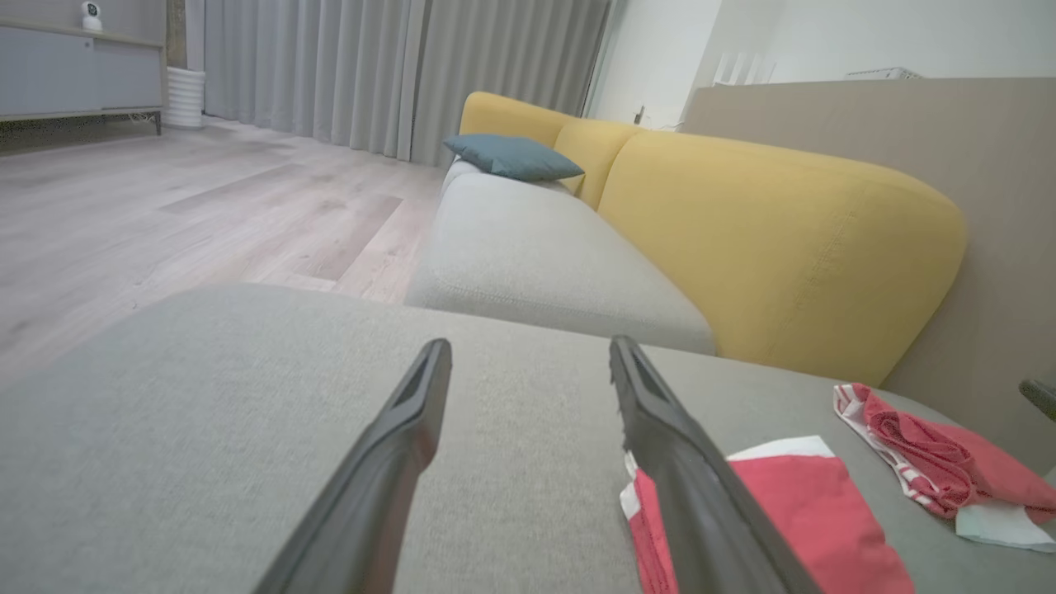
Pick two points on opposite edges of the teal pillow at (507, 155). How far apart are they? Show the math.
True size ≈ 65.6 cm
Opposite edges: (444, 140), (584, 173)
Size in the image = √((584 − 444)² + (173 − 140)²) = 144 px
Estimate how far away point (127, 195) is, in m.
1.410
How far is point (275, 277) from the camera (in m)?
1.164
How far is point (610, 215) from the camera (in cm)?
150.9
